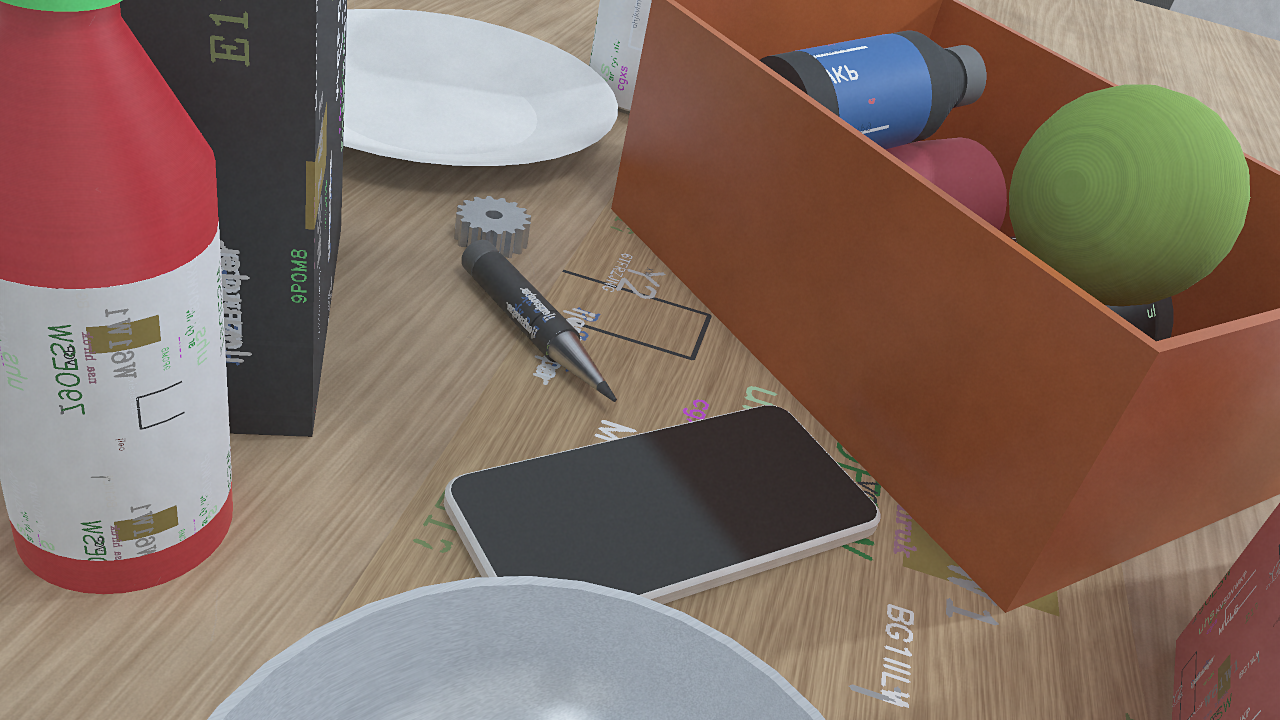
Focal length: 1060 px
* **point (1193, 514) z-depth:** 43.4 centimetres
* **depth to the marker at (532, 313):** 45.9 centimetres
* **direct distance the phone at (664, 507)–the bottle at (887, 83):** 23.2 centimetres
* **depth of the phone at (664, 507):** 38.8 centimetres
